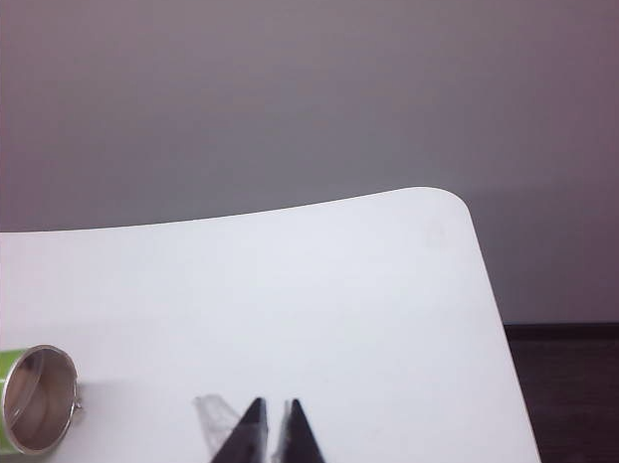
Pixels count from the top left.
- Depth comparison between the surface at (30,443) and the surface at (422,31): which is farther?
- That's the surface at (422,31).
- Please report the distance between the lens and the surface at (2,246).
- Maybe 52.8 cm.
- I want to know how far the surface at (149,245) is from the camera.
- I'd say 48.3 cm.
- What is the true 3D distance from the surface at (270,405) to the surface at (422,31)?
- My estimate is 58.5 cm.
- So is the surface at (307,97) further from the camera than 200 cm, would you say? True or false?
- False.
